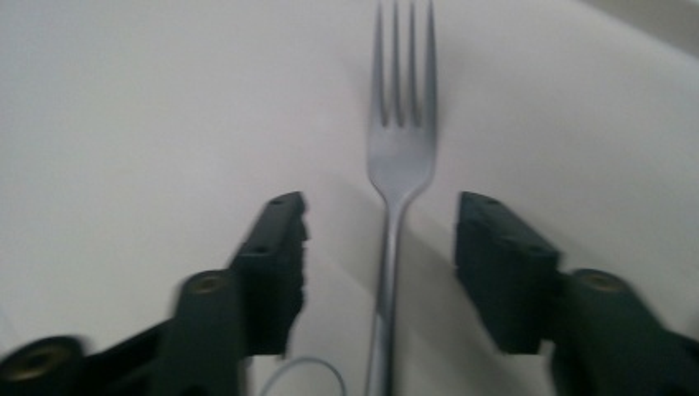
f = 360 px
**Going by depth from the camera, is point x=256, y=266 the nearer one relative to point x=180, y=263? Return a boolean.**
true

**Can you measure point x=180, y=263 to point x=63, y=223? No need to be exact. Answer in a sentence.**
I'd say 7 cm.

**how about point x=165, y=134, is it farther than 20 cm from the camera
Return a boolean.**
false

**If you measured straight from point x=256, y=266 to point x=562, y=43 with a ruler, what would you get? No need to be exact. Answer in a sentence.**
My estimate is 13 cm.

